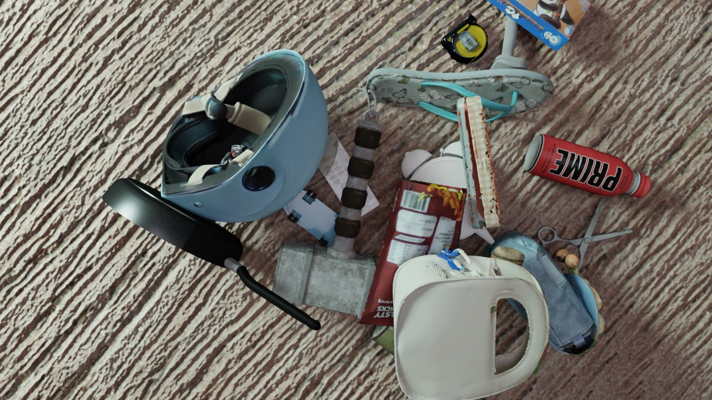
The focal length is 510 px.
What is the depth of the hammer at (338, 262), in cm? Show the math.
Opposite edges: (371, 90), (309, 305)
True span parallel to the image plane ≈ 32.5 cm
Apparent span = √((371 - 309)² + (305 - 90)²) = 224 px
Depth = focal length × true span / apparent span = 510 × 32.5 / 224 = 74.0 cm
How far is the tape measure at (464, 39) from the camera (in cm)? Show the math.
Opposite edges: (450, 56), (483, 28)
True span parallel to the image plane ≈ 6.6 cm
Apparent span = √((483 - 450)² + (56 - 28)²) = 43 px
Depth = focal length × true span / apparent span = 510 × 6.6 / 43 = 78.3 cm
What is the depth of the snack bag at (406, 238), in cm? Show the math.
Opposite edges: (432, 183), (392, 325)
True span parallel to the image plane ≈ 20.2 cm
Apparent span = √((432 - 392)² + (325 - 183)²) = 148 px
Depth = focal length × true span / apparent span = 510 × 20.2 / 148 = 69.6 cm
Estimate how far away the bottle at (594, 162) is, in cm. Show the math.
Opposite edges: (526, 150), (649, 189)
True span parallel to the image plane ≈ 19.3 cm
Apparent span = √((649 - 526)² + (189 - 150)²) = 129 px
Depth = focal length × true span / apparent span = 510 × 19.3 / 129 = 76.3 cm
